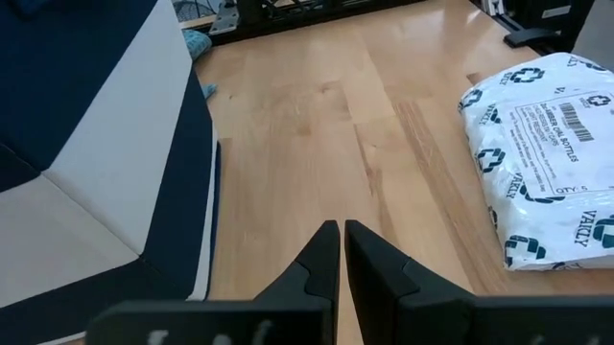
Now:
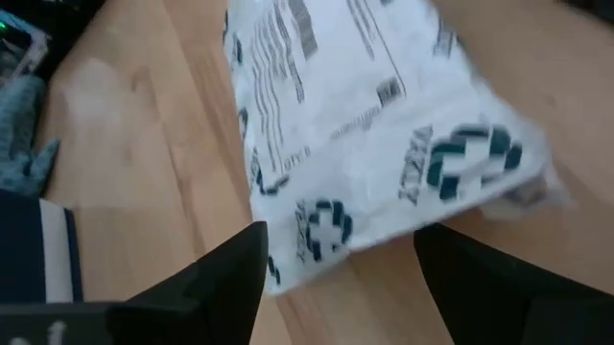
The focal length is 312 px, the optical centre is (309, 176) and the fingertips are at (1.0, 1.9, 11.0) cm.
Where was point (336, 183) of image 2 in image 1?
out of view
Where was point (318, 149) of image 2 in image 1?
[598, 191]
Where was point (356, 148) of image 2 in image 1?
out of view
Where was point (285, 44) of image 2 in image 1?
[554, 127]
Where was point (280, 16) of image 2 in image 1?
[551, 112]
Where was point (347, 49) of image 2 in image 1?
out of view
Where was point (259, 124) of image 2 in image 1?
[521, 161]
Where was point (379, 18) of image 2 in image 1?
out of view
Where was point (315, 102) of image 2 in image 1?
[592, 165]
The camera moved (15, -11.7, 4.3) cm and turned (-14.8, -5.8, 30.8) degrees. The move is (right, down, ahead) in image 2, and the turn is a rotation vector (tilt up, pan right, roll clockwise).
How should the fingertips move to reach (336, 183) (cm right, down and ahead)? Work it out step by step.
Same point in image 1: out of view, so can't triangulate
Depth ≈ 9.6 cm
Right of the camera = (x − centre x) × depth / focal length = (336 − 309) × 9.6 / 312 = 0.8 cm
Down from the camera = (y − centre y) × depth / focal length = (183 − 176) × 9.6 / 312 = 0.2 cm
From the fingertips = (right, down, depth) − fingertips = (0.8, 0.2, 9.6) − (1.0, 1.9, 11.0) = (-0.2, -1.7, -1.4) cm
Between the fingers? no
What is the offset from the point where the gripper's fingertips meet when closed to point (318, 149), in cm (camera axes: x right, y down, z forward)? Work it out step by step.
Same point in image 1: (598, 191)
Lens distortion: small
With the camera's turn undone = (598, 191) rotated by (14.8, 5.8, -30.8) degrees = (629, -84)
Disparity in x = 629 − 318 = 311 px
Pixels from centre = 629 − 309 = 320 px
Depth = (focal length × move right − pixels from centre × move ahead) / disparity = (312 × 15 − 320 × 4.3) / 311 = (4680 − 1376) / 311 = 3304 / 311 = 10.6 cm
Right of the camera = (x − centre x) × depth / focal length = (318 − 309) × 10.6 / 312 = 0.3 cm
Down from the camera = (y − centre y) × depth / focal length = (149 − 176) × 10.6 / 312 = -0.9 cm
From the fingertips = (right, down, depth) − fingertips = (0.3, -0.9, 10.6) − (1.0, 1.9, 11.0) = (-0.7, -2.8, -0.4) cm
Between the fingers? no
